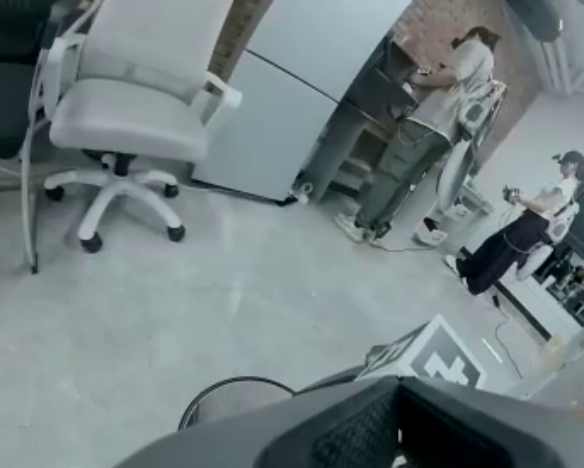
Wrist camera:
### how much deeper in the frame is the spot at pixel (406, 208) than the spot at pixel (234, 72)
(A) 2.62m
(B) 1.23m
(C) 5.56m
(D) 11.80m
B

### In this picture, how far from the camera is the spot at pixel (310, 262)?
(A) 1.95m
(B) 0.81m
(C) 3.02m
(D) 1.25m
D

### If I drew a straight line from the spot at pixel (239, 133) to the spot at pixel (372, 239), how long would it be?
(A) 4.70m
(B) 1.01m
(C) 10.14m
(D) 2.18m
B

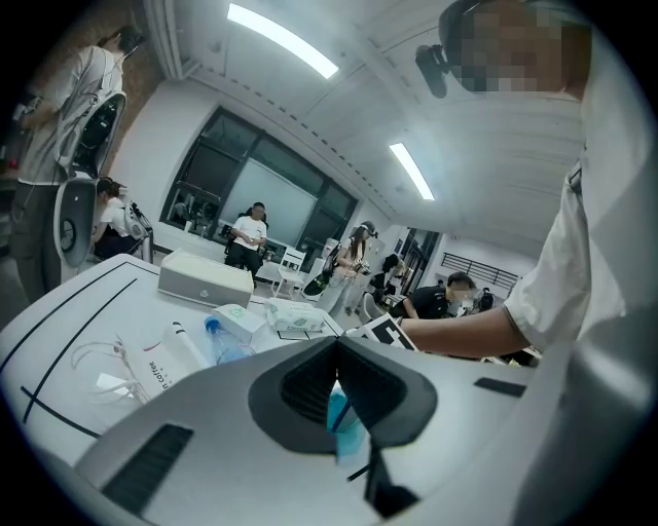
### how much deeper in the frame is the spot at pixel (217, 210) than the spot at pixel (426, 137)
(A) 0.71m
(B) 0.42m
A

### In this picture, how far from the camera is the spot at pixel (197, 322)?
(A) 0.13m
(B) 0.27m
B

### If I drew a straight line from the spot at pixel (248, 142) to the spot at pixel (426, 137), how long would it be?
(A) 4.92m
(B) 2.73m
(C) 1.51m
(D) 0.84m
B

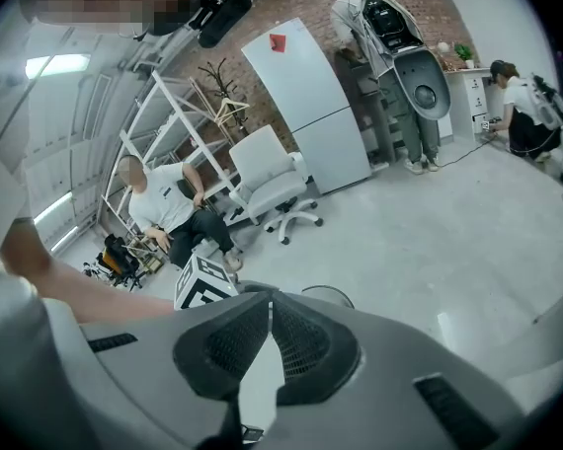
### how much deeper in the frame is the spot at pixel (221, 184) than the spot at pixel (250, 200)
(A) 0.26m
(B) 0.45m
A

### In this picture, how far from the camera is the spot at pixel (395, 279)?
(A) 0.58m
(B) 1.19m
A

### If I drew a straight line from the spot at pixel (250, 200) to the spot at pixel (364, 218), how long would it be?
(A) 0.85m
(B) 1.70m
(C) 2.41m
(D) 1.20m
A

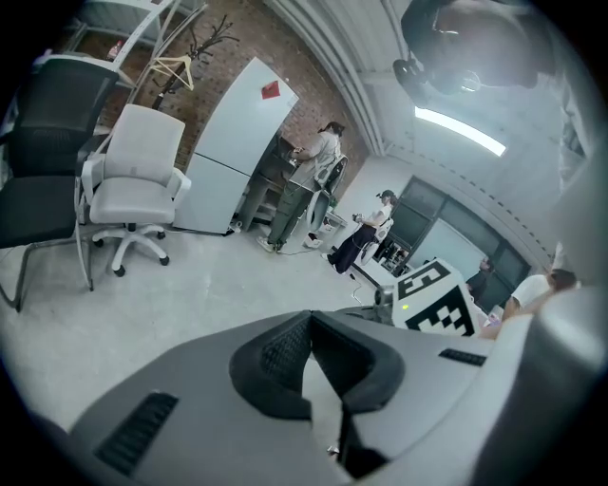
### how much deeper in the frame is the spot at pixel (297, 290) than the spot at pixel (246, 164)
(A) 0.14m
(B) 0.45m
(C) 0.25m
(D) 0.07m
C

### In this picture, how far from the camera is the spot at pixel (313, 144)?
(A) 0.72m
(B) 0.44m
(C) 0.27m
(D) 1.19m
D

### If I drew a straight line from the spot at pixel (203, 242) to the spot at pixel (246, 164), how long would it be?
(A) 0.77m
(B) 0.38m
A

